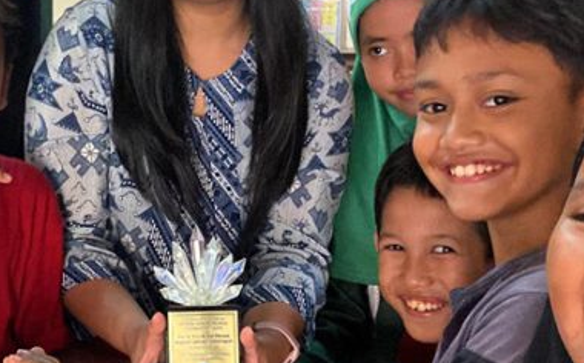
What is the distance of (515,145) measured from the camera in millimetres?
1443

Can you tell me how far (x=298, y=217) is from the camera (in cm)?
185

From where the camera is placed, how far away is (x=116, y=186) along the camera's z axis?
179cm

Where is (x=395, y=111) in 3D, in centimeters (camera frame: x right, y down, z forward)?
(22, -15, 212)

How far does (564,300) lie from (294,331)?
732mm

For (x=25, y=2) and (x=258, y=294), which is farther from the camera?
(x=25, y=2)

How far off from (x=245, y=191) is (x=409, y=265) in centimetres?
33

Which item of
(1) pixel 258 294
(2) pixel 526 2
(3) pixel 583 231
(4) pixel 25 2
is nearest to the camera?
(3) pixel 583 231

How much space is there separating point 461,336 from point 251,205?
0.59 meters

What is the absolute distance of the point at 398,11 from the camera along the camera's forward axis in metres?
2.12

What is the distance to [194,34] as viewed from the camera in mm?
1848

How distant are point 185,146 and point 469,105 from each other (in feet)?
1.82

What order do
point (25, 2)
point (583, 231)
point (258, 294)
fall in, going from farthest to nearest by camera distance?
point (25, 2), point (258, 294), point (583, 231)

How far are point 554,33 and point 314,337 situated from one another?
893 mm

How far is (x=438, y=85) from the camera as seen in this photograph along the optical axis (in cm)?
150

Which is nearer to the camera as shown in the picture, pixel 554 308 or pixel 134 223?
pixel 554 308

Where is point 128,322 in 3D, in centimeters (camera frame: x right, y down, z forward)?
(-28, 24, 164)

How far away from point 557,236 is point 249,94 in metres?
0.86

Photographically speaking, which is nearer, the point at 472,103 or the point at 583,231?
the point at 583,231

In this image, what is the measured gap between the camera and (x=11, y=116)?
2184 millimetres

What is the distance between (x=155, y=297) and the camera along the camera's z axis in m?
1.83

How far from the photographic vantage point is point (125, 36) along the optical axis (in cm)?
180

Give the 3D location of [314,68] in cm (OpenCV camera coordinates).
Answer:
(4, -22, 190)
